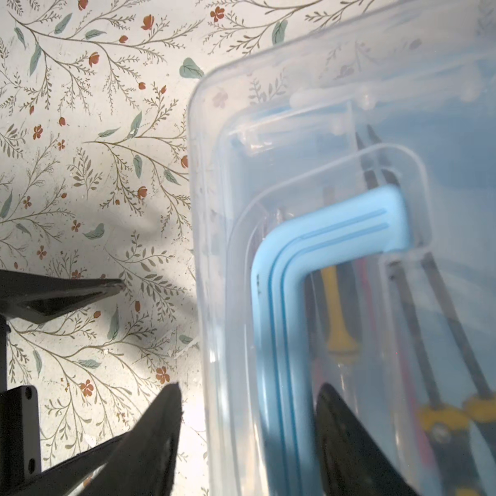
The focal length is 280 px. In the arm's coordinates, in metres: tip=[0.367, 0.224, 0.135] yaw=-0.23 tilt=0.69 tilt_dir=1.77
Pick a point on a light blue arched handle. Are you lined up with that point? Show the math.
Light blue arched handle: at (360, 228)
Spot straight below the gripper: (298, 337)
Offset right in the image ≈ 0.040 m
Offset up in the image ≈ 0.053 m
Image right, in the arm's axes = (cos(yaw), sin(yaw)) = (cos(-0.23), sin(-0.23)) = (0.974, -0.228)
Image up, in the arm's axes = (-sin(yaw), cos(yaw)) = (0.228, 0.974)
Move = offset right * image right + offset up * image up = 0.040 * (0.974, -0.228) + 0.053 * (0.228, 0.974) = (0.051, 0.043) m
Target = tip + move = (0.367, 0.224) + (0.051, 0.043) = (0.418, 0.267) m
Length of the move = sqrt(0.051^2 + 0.043^2) = 0.067 m
Lined up (within 0.02 m)? 0.067 >= 0.02, so no
